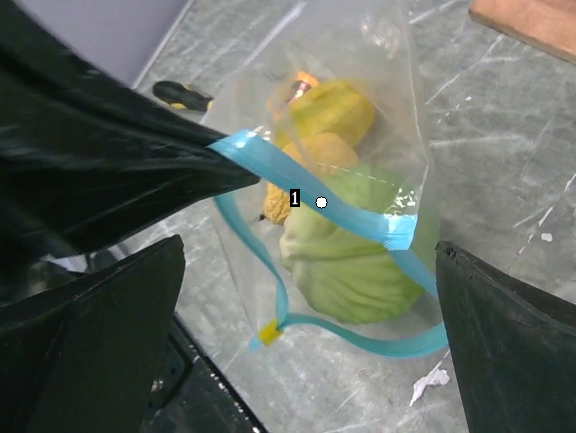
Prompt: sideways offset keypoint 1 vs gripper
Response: Right: 0.5 centimeters.

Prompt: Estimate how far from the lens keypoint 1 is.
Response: 17.3 centimeters.

